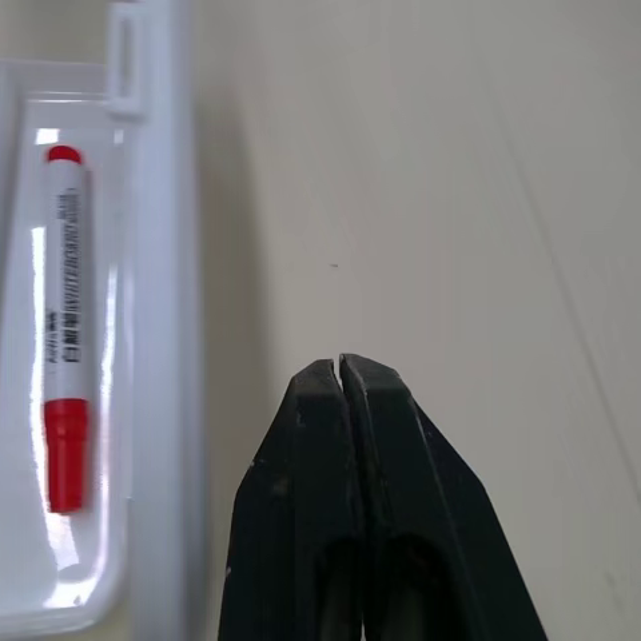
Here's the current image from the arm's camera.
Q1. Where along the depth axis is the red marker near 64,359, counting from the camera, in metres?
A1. Estimated at 0.164 m.

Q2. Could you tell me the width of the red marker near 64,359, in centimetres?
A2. I'd put it at 1.2 cm.

